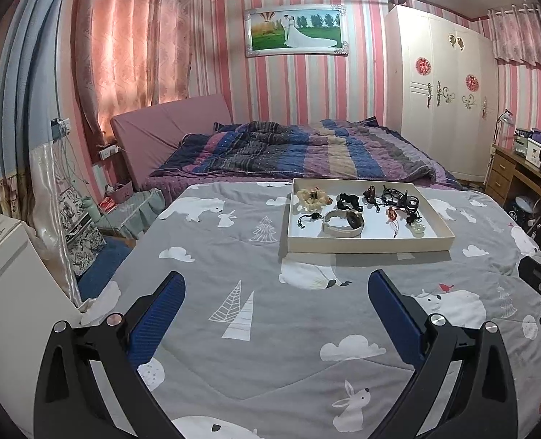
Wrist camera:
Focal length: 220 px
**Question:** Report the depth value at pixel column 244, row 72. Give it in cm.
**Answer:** 257.7 centimetres.

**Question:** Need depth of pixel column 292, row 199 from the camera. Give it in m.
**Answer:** 0.501 metres.

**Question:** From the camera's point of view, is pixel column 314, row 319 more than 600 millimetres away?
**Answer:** No.

